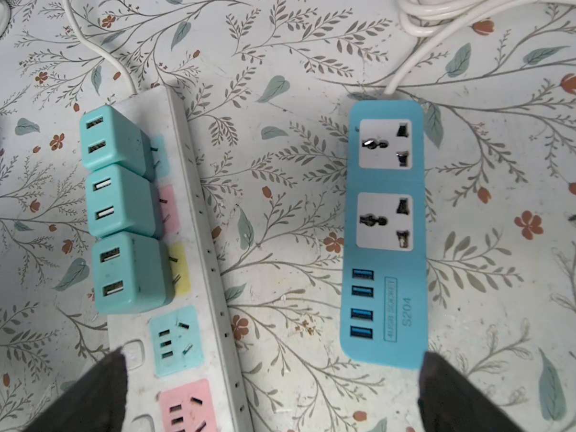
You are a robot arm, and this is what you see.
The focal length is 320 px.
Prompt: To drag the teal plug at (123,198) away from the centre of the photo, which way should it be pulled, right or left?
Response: left

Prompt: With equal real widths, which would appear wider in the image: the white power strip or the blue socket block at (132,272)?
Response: the blue socket block

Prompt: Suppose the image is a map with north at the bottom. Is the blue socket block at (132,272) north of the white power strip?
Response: yes

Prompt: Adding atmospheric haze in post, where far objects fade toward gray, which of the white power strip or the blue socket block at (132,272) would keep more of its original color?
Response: the blue socket block

